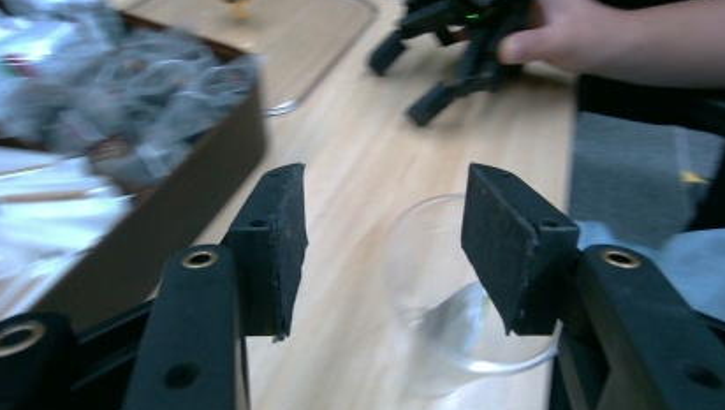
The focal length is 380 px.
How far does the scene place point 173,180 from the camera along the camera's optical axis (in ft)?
0.65

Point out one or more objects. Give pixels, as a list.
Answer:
- cup (442, 292)

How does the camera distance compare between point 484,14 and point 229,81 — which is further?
point 484,14

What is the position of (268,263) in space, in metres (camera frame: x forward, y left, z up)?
(0.080, 0.020, -0.012)

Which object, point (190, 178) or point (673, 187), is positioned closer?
point (190, 178)

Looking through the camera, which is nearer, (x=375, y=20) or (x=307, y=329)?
(x=307, y=329)

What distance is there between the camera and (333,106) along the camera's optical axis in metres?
0.34

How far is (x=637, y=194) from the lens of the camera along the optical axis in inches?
43.82

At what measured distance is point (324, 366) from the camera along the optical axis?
0.670 ft

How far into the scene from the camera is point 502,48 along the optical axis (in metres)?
0.28

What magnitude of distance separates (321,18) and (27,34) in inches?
10.41

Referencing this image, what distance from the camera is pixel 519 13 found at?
11.32 inches

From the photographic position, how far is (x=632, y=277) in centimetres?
6.7

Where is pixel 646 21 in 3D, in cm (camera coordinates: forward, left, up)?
(30.1, -22.4, 14.4)

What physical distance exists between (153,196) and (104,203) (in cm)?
2.9

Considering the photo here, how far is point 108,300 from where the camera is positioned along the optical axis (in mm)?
187

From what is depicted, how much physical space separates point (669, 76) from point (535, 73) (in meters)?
0.11

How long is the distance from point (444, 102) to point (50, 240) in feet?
0.88
